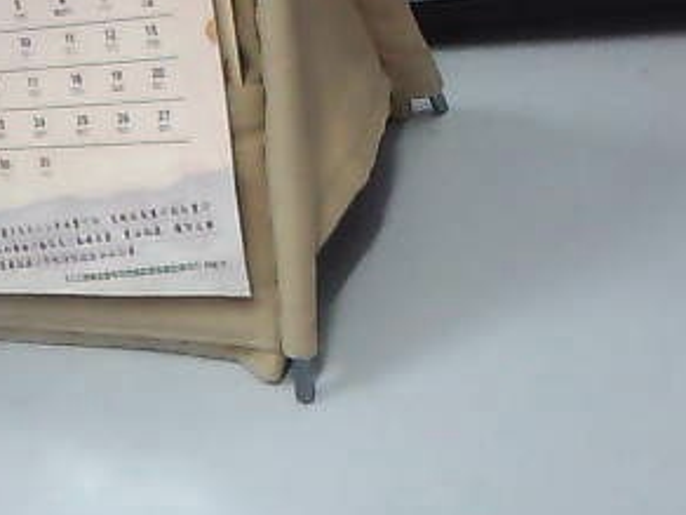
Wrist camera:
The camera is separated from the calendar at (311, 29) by 10.9in.
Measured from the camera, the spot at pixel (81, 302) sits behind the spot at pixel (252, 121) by 1.7in.
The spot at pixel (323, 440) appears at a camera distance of 10.5in.
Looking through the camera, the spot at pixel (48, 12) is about 10.7in away.
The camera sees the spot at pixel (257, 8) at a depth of 10.1in.
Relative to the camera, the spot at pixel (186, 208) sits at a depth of 10.8in.
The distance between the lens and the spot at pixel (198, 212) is 10.8in.
